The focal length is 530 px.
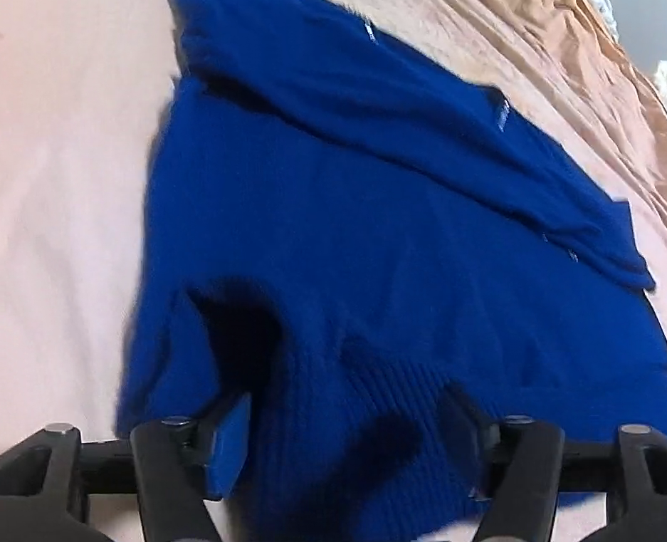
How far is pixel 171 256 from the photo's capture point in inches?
6.87

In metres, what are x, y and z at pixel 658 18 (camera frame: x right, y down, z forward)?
(1.420, -1.107, 1.823)

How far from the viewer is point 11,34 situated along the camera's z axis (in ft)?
0.627

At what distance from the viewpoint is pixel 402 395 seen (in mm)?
154

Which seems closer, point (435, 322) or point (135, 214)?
point (135, 214)

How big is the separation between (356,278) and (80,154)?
121 mm

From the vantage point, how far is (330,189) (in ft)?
0.811

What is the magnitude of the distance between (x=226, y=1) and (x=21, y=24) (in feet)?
0.415

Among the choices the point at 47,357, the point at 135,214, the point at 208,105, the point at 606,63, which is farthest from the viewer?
the point at 606,63

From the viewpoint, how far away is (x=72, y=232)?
0.521 feet

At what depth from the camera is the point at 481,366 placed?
228mm

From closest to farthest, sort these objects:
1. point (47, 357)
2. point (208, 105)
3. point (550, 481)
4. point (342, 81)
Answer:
point (550, 481)
point (47, 357)
point (208, 105)
point (342, 81)

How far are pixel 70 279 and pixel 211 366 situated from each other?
2.02 inches

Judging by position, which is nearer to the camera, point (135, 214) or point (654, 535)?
point (654, 535)

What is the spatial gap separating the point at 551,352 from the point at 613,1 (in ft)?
8.043

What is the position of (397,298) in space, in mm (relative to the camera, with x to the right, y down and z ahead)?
(27, 12, 227)

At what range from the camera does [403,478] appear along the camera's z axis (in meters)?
0.143

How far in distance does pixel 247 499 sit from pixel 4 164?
5.34 inches

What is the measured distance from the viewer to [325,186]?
0.246 metres

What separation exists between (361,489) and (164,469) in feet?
0.239

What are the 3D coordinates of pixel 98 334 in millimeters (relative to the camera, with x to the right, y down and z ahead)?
(-69, 19, 145)

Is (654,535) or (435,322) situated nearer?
(654,535)

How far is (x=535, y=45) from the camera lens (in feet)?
2.305
